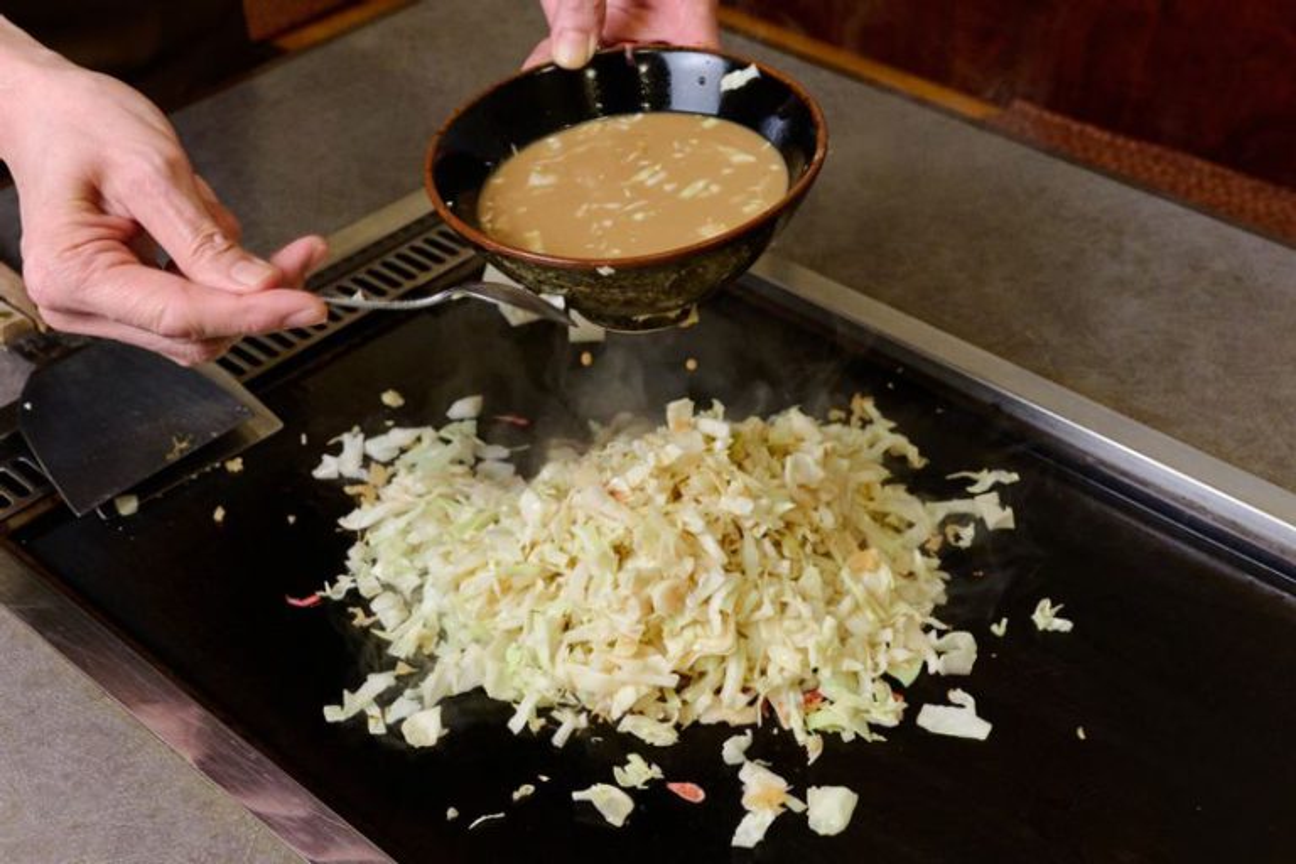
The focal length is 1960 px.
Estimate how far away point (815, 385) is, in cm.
90.9
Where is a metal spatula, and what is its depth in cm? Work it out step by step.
Position in the image: (124, 417)
Edges: (22, 434), (255, 400)
Apparent span = √((255 - 22)² + (434 - 400)²) = 235 px
Actual span ≈ 10.7 cm
Depth = focal length · actual span / apparent span = 1960 · 10.7 / 235 = 89.2 cm
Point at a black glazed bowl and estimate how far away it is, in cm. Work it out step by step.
Position in the image: (620, 95)
Edges: (427, 189), (826, 152)
Apparent span = √((826 - 427)² + (189 - 152)²) = 401 px
Actual span ≈ 16.3 cm
Depth = focal length · actual span / apparent span = 1960 · 16.3 / 401 = 79.7 cm
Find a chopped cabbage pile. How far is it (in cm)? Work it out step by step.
Position in the image: (652, 574)
Edges: (328, 589), (1011, 523)
Apparent span = √((1011 - 328)² + (589 - 523)²) = 686 px
Actual span ≈ 27.8 cm
Depth = focal length · actual span / apparent span = 1960 · 27.8 / 686 = 79.4 cm
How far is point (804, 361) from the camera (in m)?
0.92
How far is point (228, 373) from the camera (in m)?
0.92
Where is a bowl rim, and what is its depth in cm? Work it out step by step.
Position in the image: (637, 259)
Edges: (434, 201), (826, 144)
Apparent span = √((826 - 434)² + (201 - 144)²) = 396 px
Actual span ≈ 15.1 cm
Depth = focal length · actual span / apparent span = 1960 · 15.1 / 396 = 74.7 cm
